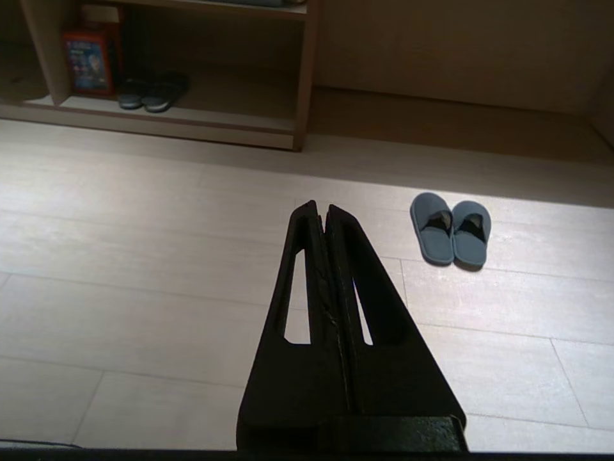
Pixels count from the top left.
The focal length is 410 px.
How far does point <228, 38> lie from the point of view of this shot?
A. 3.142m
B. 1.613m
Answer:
B.
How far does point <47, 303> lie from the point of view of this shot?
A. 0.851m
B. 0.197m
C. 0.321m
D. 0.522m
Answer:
A.
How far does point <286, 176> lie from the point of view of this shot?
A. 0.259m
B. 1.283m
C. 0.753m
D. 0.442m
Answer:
B.
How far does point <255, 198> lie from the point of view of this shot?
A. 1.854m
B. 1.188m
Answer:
B.
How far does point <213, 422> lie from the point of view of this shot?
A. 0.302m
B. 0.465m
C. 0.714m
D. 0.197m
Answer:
C.
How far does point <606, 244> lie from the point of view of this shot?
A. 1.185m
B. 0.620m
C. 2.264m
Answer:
A.
